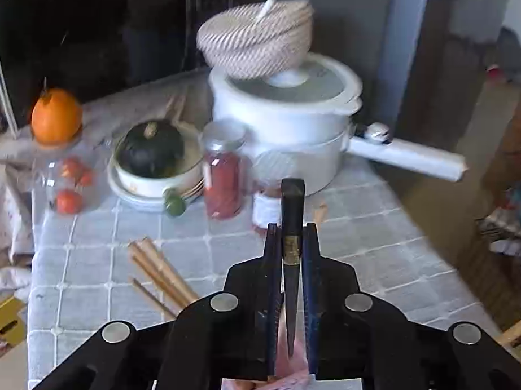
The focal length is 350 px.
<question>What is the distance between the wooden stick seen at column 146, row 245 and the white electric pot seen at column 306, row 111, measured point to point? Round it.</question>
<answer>28 cm</answer>
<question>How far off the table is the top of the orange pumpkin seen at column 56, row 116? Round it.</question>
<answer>20 cm</answer>
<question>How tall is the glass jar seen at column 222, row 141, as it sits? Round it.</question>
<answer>14 cm</answer>
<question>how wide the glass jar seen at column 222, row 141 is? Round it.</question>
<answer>6 cm</answer>
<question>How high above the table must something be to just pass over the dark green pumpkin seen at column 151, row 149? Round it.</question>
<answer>11 cm</answer>
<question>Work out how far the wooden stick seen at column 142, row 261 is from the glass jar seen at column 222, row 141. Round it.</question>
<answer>23 cm</answer>
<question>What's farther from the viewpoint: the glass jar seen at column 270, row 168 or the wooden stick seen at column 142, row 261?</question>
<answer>The glass jar</answer>
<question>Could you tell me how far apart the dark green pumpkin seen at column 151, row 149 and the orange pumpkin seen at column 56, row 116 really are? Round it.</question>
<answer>15 cm</answer>
